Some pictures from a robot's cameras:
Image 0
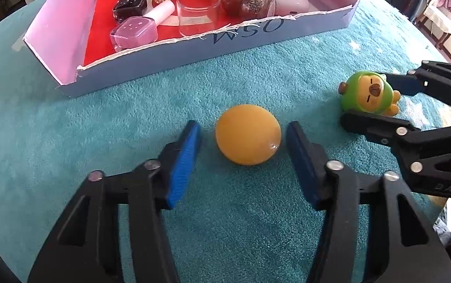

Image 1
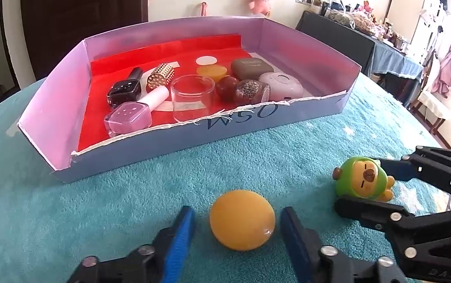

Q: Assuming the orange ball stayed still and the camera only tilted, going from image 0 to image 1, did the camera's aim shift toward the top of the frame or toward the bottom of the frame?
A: toward the top of the frame
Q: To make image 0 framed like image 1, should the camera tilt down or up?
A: up
